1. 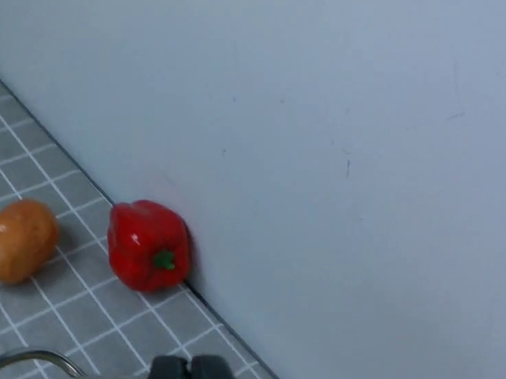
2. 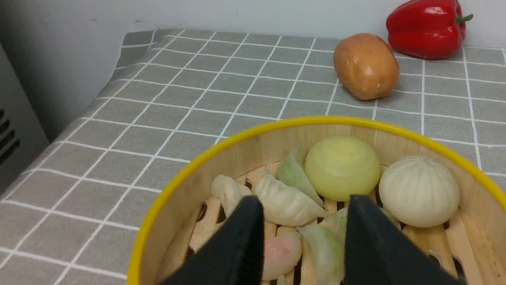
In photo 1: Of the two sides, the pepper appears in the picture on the left.
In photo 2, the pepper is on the right.
